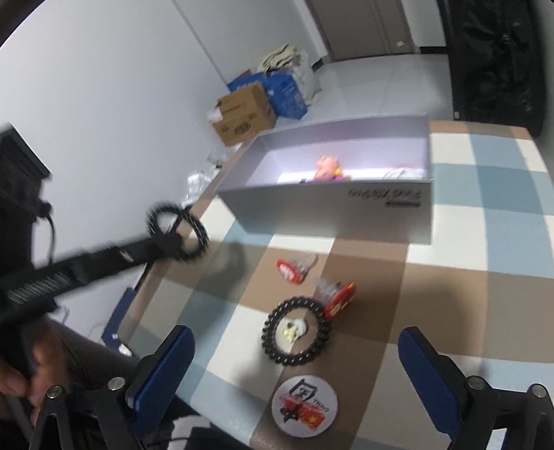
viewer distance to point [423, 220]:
15.2 centimeters
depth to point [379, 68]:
161.0 centimeters
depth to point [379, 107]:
117.3 centimeters
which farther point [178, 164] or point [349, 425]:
point [178, 164]
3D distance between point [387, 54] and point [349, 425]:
259.9 centimeters
